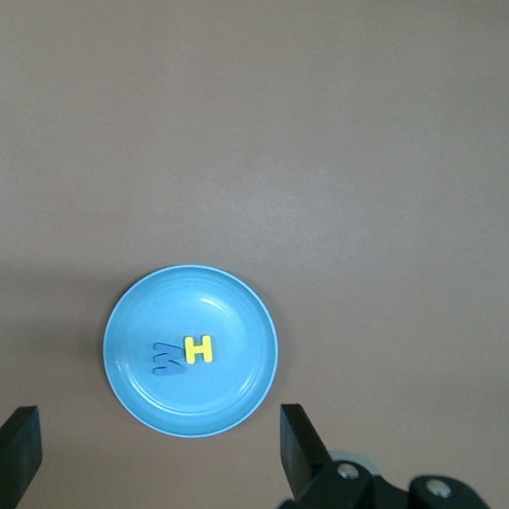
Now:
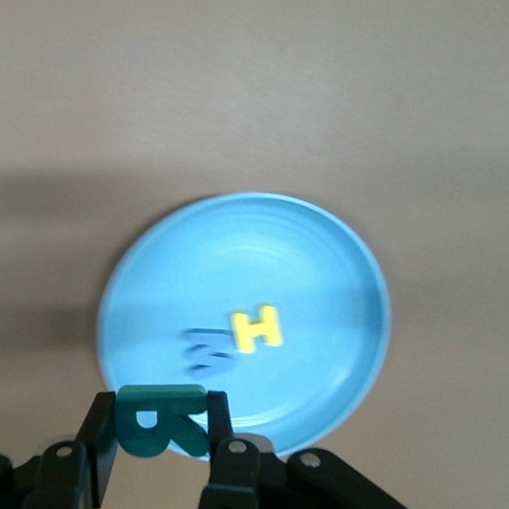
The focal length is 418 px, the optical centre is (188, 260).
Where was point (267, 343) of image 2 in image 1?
[204, 359]
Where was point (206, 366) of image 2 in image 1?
[165, 367]
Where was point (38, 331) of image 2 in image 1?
[70, 333]
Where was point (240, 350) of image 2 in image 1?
[187, 361]
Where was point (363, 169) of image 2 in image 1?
[267, 260]
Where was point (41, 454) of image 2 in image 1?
on the gripper
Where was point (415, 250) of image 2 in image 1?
[301, 312]
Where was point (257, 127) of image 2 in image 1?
[207, 231]
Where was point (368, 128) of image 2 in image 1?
[271, 237]
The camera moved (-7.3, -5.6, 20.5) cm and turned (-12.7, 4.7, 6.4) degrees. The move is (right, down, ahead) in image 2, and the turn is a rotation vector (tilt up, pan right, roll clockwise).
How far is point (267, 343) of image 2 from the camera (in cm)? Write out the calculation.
Match in image 1: (204, 359)
Lens distortion: small
Corrected for the turn = (204, 359) rotated by (12.7, -4.7, -6.4) degrees = (175, 264)
Parallax in x = 175 - 267 = -92 px
Pixels from centre = 175 - 188 = -13 px
Depth = (focal length × move right - pixels from centre × move ahead) / parallax = (418 × (-7.3) - (-13) × 20.5) / (-92) = (-3051.4 - (-266.5)) / (-92) = -2784.9 / (-92) = 30.3 cm
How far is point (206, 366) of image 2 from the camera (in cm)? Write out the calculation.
Match in image 1: (165, 367)
Lens distortion: small
Corrected for the turn = (165, 367) rotated by (12.7, -4.7, -6.4) degrees = (138, 276)
Parallax in y = 276 - 366 = -90 px
Pixels from centre = 276 - 260 = 16 px
Depth = (focal length × move down - pixels from centre × move ahead) / parallax = (418 × (-5.6) - 16 × 20.5) / (-90) = (-2340.8 - 328) / (-90) = -2668.8 / (-90) = 29.7 cm
